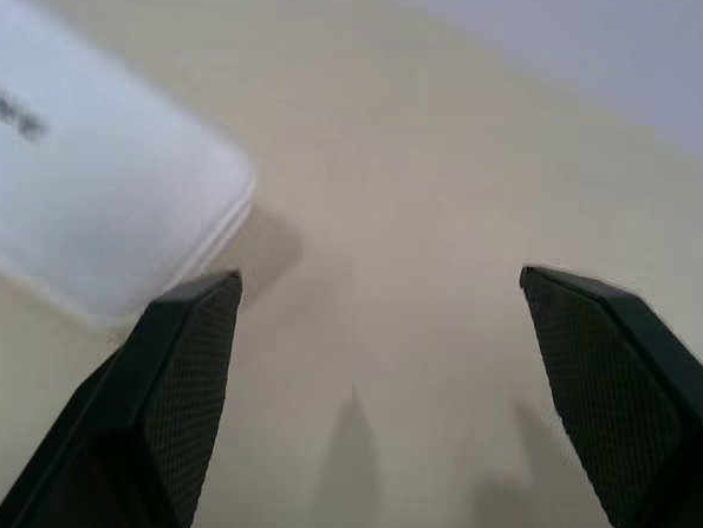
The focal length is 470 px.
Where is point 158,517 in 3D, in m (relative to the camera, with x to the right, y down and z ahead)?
(-0.026, 0.035, 0.063)

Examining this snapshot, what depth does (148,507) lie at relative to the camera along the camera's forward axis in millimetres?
62

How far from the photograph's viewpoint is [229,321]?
0.093 m

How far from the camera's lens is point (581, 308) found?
7.7cm

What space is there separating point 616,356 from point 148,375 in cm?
6.6

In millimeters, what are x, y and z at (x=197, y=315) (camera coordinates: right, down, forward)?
(-24, 8, 72)

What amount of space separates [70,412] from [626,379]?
0.076m

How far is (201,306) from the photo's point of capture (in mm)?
74

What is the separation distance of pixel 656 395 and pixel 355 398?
0.380ft

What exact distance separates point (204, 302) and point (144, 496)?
0.093 feet

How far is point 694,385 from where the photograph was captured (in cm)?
6.0

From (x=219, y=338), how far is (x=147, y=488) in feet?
0.098

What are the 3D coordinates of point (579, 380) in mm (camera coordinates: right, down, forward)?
(39, 20, 80)

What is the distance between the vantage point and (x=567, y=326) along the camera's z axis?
8.3cm

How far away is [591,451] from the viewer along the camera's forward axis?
0.076 metres

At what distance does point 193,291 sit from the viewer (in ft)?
0.258

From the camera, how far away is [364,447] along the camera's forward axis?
0.513ft
